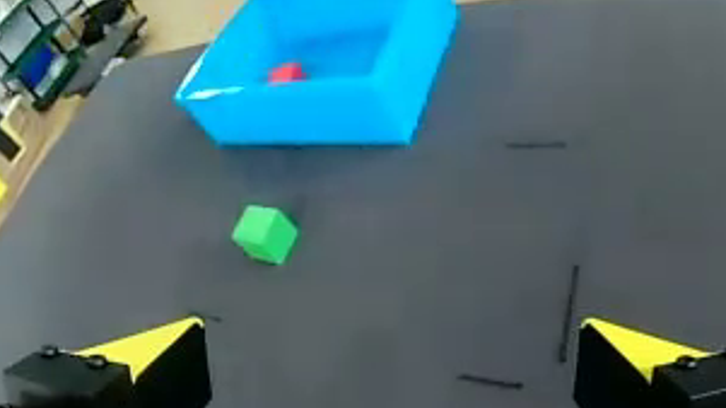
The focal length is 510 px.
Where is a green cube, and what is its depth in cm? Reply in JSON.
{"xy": [264, 235], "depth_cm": 34.7}
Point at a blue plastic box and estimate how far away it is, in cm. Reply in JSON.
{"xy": [372, 100], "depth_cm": 35.6}
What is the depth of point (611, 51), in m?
0.375
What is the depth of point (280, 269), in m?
0.358
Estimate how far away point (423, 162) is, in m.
0.374
